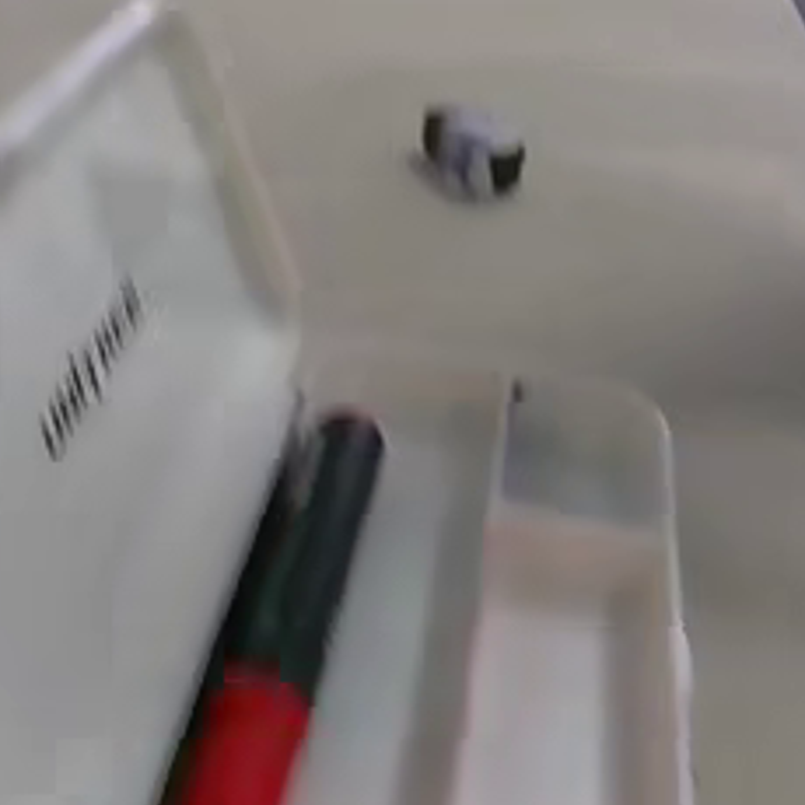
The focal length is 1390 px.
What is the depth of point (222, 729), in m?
0.222
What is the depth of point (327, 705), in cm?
23.9
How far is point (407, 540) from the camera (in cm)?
27.9
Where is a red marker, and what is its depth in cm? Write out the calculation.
Pixel: (239, 764)
Opposite edges: (232, 630), (322, 659)
Apparent size = sqrt((322 - 232)^2 + (659 - 630)^2) = 95 px
Actual size: about 1.6 cm
Depth = focal length * actual size / apparent size = 1390 * 1.6 / 95 = 23.4 cm
